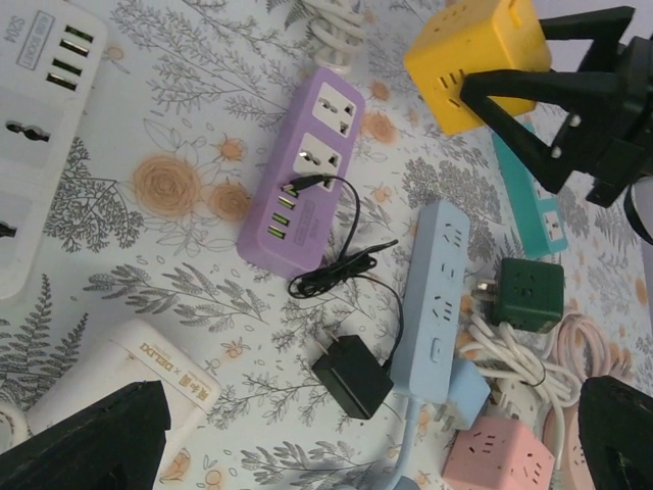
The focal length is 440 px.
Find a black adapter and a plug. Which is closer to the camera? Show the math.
Black adapter: at (349, 372), depth ≈ 30.0 cm
Plug: at (526, 291), depth ≈ 40.4 cm
Compare the depths: 30.0 < 40.4
Closer to the camera: black adapter
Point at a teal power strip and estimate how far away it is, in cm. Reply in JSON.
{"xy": [533, 201], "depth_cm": 50.4}
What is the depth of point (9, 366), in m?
0.210
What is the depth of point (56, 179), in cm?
21.1
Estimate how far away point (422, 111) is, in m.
0.455
